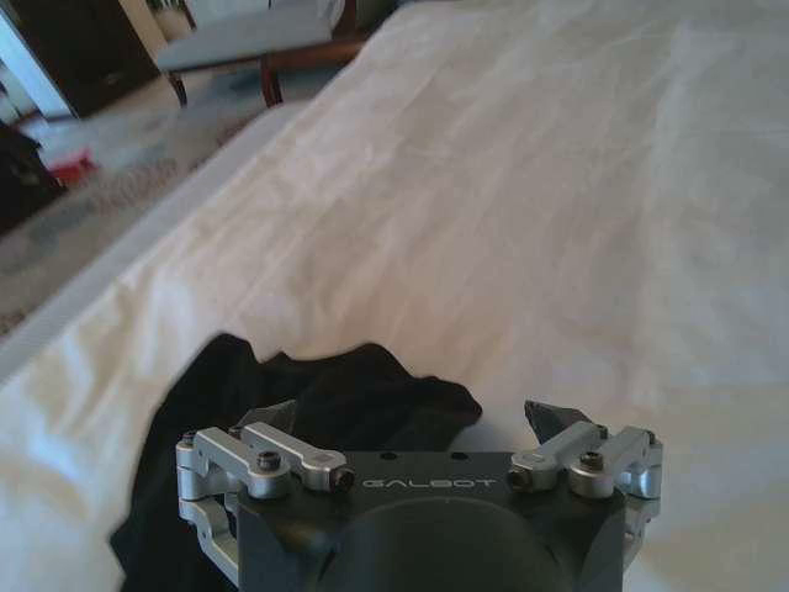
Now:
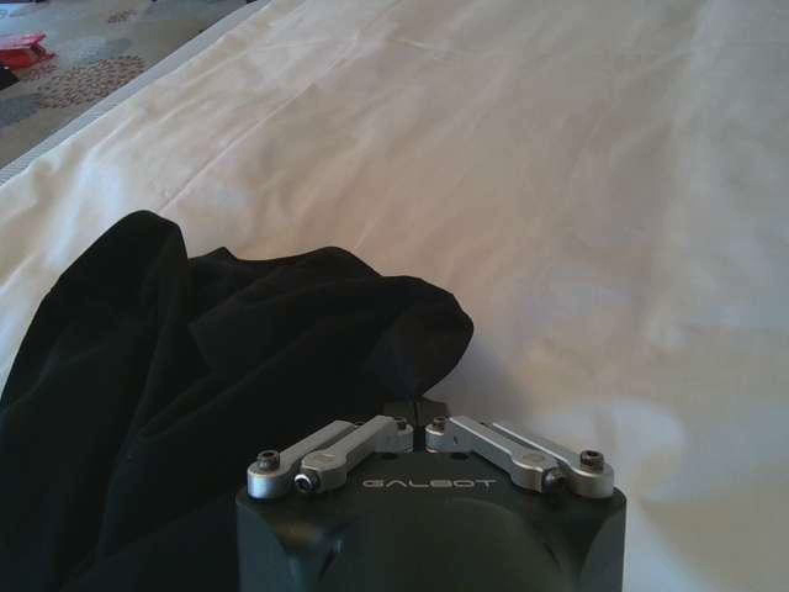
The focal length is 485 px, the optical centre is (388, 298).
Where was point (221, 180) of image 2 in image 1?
[272, 292]
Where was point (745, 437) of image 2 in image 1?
[714, 479]
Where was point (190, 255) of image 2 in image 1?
[259, 362]
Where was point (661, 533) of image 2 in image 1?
[651, 563]
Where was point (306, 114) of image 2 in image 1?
[335, 225]
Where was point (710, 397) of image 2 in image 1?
[685, 448]
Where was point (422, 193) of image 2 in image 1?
[438, 289]
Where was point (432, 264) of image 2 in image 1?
[451, 351]
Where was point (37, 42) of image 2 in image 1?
[86, 158]
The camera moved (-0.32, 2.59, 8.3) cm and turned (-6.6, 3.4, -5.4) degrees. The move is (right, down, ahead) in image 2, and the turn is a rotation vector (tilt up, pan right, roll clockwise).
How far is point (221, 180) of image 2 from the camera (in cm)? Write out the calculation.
In image 1: (272, 292)
Lens distortion: small
With the camera's turn undone = (272, 292) rotated by (6.6, -3.4, 5.4) degrees = (244, 223)
Disparity in y = 223 - 180 = 43 px
Pixels from centre = 223 - 298 = -75 px
Depth = (focal length * move down - pixels from centre * move ahead) / disparity = (485 * 2.59 - (-75) * 8.3) / 43 = (1256.15 - (-622.5)) / 43 = 1878.65 / 43 = 43.7 cm
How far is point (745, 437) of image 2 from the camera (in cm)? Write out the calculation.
In image 1: (714, 479)
Lens distortion: small
With the camera's turn undone = (714, 479) rotated by (6.6, -3.4, 5.4) degrees = (648, 439)
Disparity in x = 648 - 745 = -97 px
Pixels from centre = 648 - 388 = 260 px
Depth = (focal length * move right - pixels from centre * move ahead) / disparity = (485 * (-0.32) - 260 * 8.3) / (-97) = (-155.2 - 2158) / (-97) = -2313.2 / (-97) = 23.8 cm
